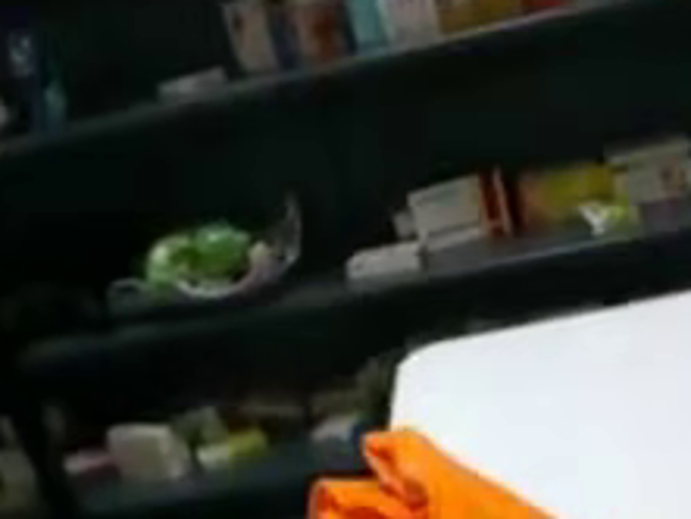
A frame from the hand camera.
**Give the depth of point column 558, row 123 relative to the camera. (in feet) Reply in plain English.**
The camera is separated from point column 558, row 123 by 6.4 feet.

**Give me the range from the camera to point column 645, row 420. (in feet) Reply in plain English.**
From the lens, point column 645, row 420 is about 1.7 feet away.

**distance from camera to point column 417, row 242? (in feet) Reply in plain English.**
The estimated depth of point column 417, row 242 from the camera is 6.2 feet.

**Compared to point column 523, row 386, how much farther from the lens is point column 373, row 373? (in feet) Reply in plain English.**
The depth gap between point column 523, row 386 and the farther point column 373, row 373 is 4.8 feet.

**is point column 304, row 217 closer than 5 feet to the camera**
No

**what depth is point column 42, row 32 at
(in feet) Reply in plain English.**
Point column 42, row 32 lies at roughly 6.7 feet from the camera.

